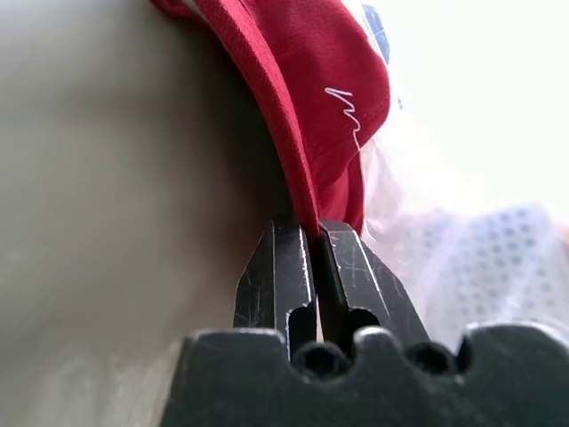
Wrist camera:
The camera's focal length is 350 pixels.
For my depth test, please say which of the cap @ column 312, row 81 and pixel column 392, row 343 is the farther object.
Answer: cap @ column 312, row 81
